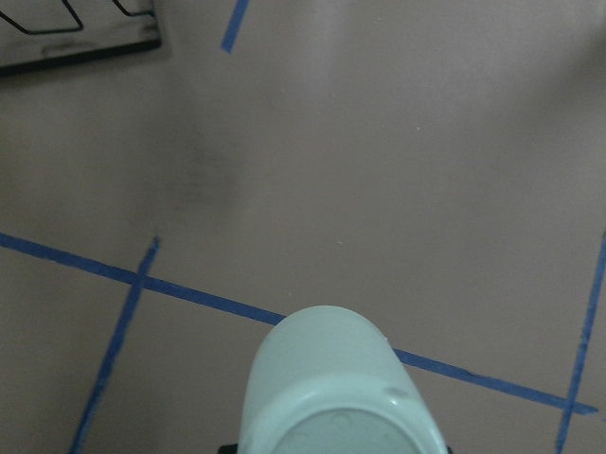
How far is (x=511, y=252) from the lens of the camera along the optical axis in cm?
42.2

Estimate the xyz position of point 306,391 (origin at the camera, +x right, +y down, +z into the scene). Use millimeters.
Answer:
(1, 45, 124)

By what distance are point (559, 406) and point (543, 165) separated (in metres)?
0.235

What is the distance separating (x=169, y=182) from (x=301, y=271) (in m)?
0.131

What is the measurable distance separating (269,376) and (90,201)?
0.258 m

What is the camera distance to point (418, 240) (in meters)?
0.401

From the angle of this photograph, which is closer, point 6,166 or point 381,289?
point 6,166

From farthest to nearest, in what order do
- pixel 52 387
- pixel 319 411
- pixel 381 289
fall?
pixel 381 289
pixel 52 387
pixel 319 411

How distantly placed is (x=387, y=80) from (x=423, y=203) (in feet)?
0.385

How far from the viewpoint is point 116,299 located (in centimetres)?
33.9

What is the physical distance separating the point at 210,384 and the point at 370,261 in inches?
6.62

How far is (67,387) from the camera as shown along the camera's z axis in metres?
0.327

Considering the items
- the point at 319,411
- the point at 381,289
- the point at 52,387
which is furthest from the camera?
the point at 381,289

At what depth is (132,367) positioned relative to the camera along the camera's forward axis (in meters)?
0.339

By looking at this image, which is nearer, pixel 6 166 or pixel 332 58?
pixel 6 166

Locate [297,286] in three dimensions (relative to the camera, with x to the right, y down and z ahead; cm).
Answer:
(-0.5, 4.8, 37.2)

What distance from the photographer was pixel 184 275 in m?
0.351

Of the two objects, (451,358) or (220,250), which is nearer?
(220,250)

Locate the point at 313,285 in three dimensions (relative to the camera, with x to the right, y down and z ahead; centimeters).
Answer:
(0.9, 4.7, 37.5)

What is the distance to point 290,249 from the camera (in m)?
0.372

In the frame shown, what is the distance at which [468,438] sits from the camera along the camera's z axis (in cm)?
40.0

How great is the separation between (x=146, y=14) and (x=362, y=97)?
0.193 m

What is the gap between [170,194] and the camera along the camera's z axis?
353 millimetres
